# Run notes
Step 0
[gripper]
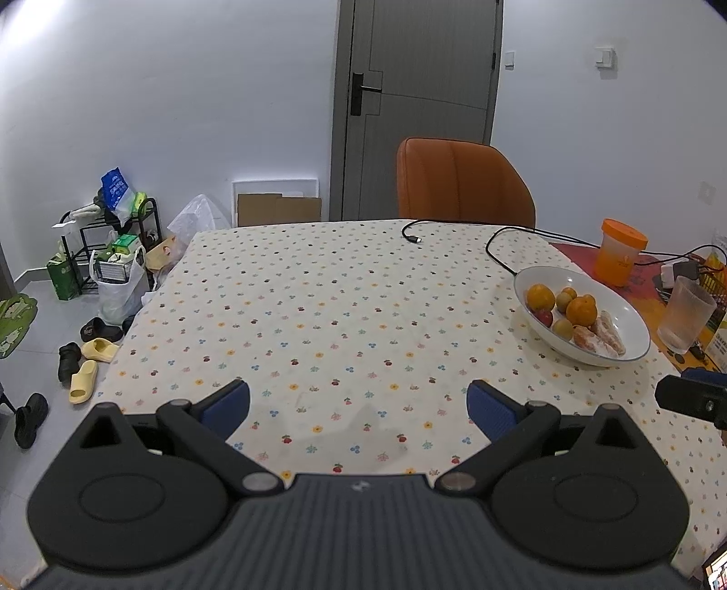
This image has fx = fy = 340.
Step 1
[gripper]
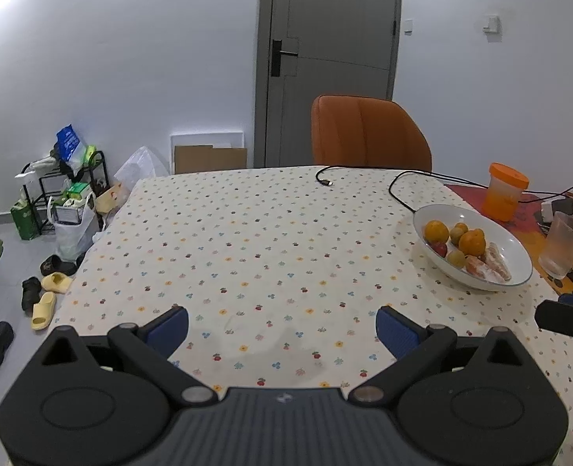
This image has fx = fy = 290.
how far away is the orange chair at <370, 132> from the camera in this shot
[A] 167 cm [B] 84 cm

B

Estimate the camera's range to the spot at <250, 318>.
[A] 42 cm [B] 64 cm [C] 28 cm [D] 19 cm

C

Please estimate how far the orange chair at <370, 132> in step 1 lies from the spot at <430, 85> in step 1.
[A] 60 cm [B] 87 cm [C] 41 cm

B

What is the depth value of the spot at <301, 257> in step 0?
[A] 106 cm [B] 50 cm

B

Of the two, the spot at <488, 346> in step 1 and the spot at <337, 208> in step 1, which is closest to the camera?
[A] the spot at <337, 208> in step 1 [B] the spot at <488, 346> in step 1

B

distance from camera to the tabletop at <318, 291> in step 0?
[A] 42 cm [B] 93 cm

A

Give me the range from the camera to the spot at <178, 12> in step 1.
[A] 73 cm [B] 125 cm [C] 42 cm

B

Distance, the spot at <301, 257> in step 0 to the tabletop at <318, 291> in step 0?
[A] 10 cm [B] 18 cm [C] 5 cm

A

